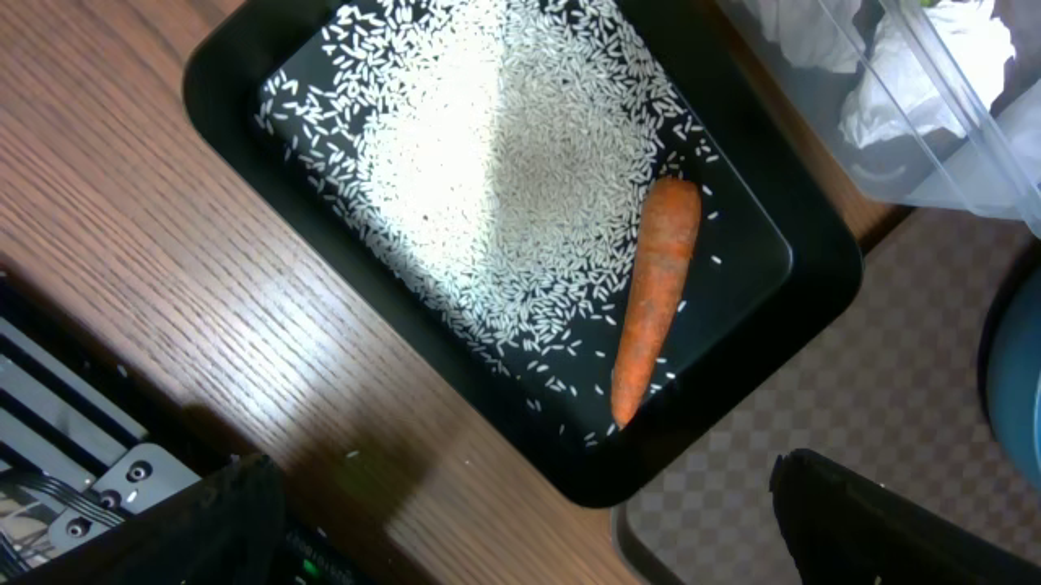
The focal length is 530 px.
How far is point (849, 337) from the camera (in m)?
0.303
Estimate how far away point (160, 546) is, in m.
0.065
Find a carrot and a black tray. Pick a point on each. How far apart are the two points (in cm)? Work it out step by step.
Carrot: at (670, 220), depth ≈ 24.8 cm
Black tray: at (786, 277), depth ≈ 29.0 cm
Offset across the image ≈ 8.0 cm
Depth offset = 29.0 - 24.8 = 4.2 cm
Straight-line distance = √(offset across the image² + depth offset²) = √(8.0² + 4.2²) = 9.0 cm
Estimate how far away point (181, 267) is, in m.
0.251
